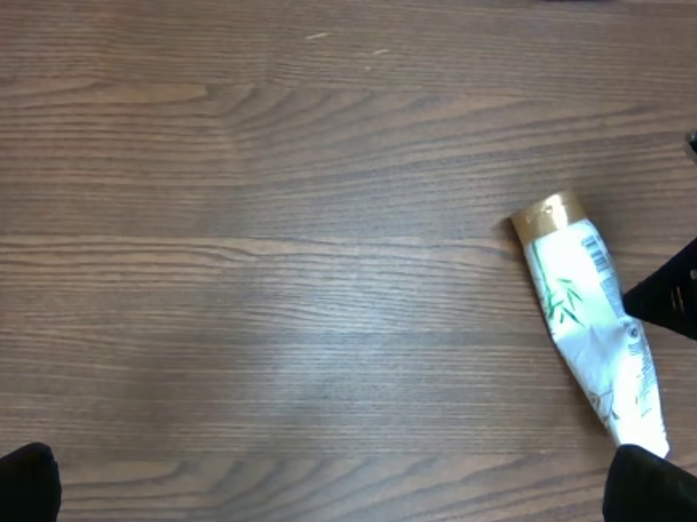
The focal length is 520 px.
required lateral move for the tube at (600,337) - Right
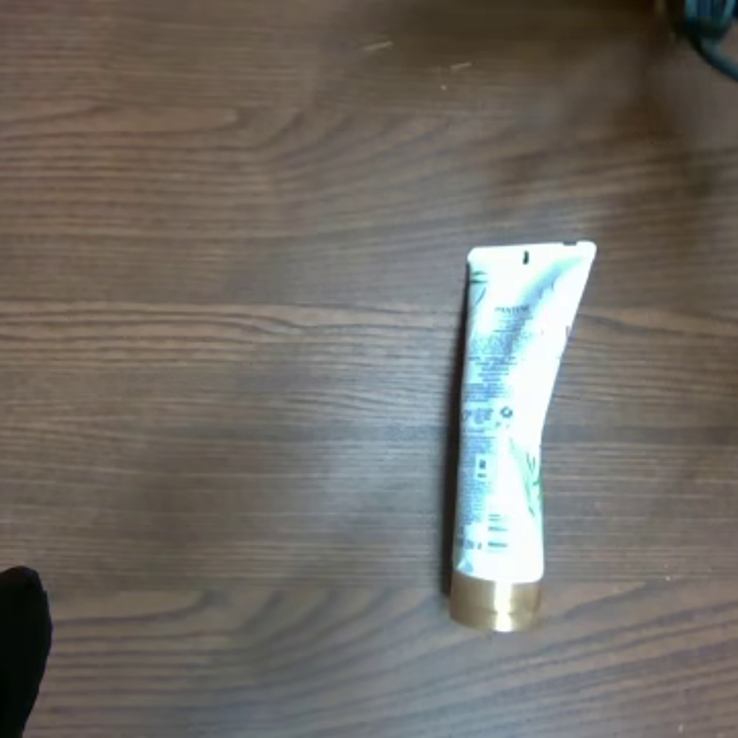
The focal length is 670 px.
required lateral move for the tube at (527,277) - Right
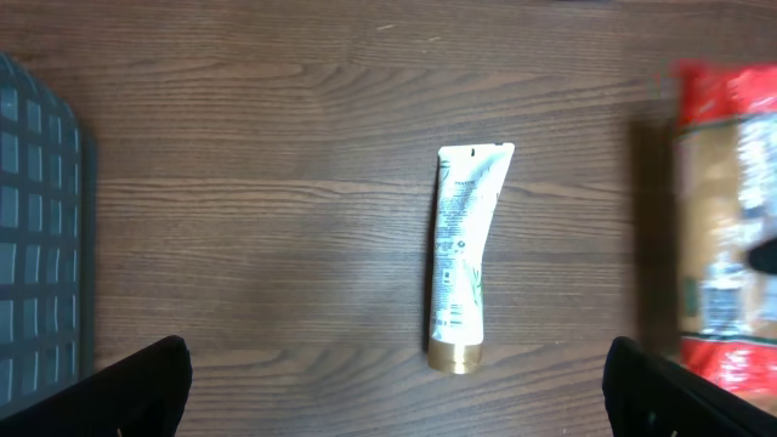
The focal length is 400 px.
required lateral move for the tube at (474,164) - Right
